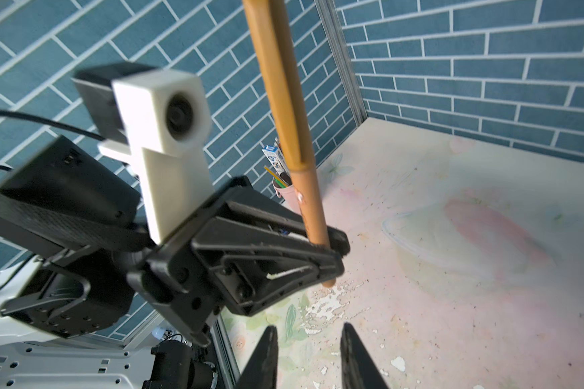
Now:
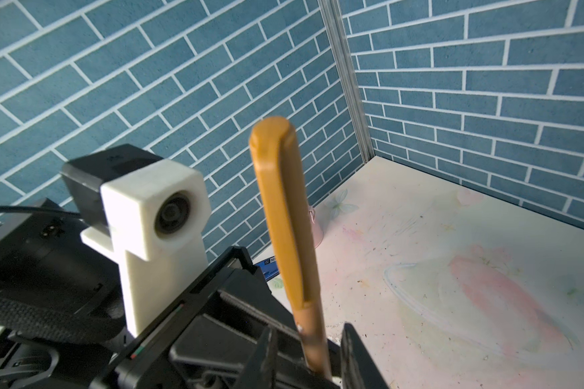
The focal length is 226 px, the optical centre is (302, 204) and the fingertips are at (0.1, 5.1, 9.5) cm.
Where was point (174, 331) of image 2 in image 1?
[192, 230]
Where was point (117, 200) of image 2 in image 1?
[130, 93]
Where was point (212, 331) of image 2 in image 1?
[225, 227]
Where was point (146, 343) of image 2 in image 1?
[169, 243]
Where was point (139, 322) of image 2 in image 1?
[160, 228]
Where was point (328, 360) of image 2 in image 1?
[328, 237]
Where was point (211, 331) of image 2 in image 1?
[224, 226]
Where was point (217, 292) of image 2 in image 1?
[226, 203]
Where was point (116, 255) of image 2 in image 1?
[134, 157]
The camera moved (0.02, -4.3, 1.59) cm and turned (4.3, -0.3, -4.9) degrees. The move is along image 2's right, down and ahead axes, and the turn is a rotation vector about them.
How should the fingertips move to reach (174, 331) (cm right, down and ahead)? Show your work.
Same point in image 1: (192, 230)
Lens distortion: small
With the camera's turn undone = (192, 230) rotated by (-4.3, 0.3, 4.9) degrees = (190, 238)
Disparity in y = 238 − 331 = -93 px
Pixels from centre = 238 − 204 = 34 px
Depth = (focal length × move down − pixels from centre × move ahead) ÷ disparity = (226 × (-4.3) − 34 × 1.59) ÷ (-93) = (-971.8 − 54.06) ÷ (-93) = -1025.86 ÷ (-93) = 11.0 cm
Right of the camera ≈ -6.2 cm
Down from the camera ≈ 5.7 cm
From the fingertips = (right, down, depth) − fingertips = (-6.2, 5.7, 11.0) − (0.1, 5.1, 9.5) = (-6.3, 0.6, 1.5) cm
Would closing now pinch that exact spot? no
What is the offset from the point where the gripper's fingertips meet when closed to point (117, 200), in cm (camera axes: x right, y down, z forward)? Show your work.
Same point in image 1: (130, 93)
Lens distortion: small
With the camera's turn undone = (130, 93) rotated by (-4.3, 0.3, 4.9) degrees = (147, 100)
Disparity in y = 100 − 200 = -100 px
Pixels from centre = 100 − 204 = -104 px
Depth = (focal length × move down − pixels from centre × move ahead) ÷ disparity = (226 × (-4.3) − (-104) × 1.59) ÷ (-100) = (-971.8 − (-165.36)) ÷ (-100) = -806.44 ÷ (-100) = 8.1 cm
Right of the camera = (x − centre x) × depth ÷ focal length = (117 − 302) × 8.1 ÷ 226 = -6.6 cm
Down from the camera = (y − centre y) × depth ÷ focal length = (200 − 204) × 8.1 ÷ 226 = -0.1 cm
From the fingertips = (right, down, depth) − fingertips = (-6.6, -0.1, 8.1) − (0.1, 5.1, 9.5) = (-6.7, -5.2, -1.4) cm
Would closing now pinch that exact spot? no
